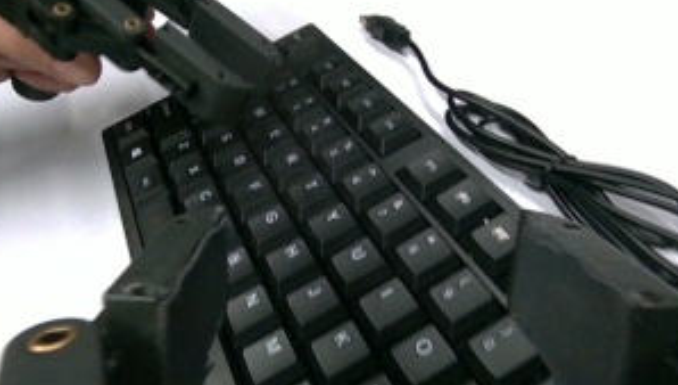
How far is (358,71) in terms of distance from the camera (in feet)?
0.775

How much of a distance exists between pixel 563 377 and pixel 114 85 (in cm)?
30.8

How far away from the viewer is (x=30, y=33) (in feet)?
0.590

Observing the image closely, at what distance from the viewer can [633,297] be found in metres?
0.067

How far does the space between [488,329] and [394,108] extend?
0.345 feet

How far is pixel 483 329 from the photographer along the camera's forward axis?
0.139 m

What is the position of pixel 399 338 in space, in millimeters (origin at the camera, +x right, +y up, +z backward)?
(17, -42, -144)

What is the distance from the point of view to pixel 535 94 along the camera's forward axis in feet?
0.747

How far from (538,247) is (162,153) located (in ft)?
0.603

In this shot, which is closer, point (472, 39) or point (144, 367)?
point (144, 367)

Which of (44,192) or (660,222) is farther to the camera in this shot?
(44,192)

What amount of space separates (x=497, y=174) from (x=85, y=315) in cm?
17.5

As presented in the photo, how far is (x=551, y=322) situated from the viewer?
0.085 m

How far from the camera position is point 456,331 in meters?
0.139

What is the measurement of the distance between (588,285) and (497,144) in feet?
0.422

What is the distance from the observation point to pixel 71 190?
0.821 feet

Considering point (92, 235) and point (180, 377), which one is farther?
point (92, 235)

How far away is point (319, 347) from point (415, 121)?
0.102 meters

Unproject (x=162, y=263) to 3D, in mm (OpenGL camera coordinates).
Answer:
(-25, -10, -69)

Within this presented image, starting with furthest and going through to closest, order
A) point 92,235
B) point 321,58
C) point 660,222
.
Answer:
point 321,58 → point 92,235 → point 660,222

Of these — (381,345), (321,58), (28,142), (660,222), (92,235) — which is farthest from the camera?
(28,142)

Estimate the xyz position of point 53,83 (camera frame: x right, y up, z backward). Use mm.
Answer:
(-139, 53, -235)

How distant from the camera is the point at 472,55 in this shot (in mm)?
258
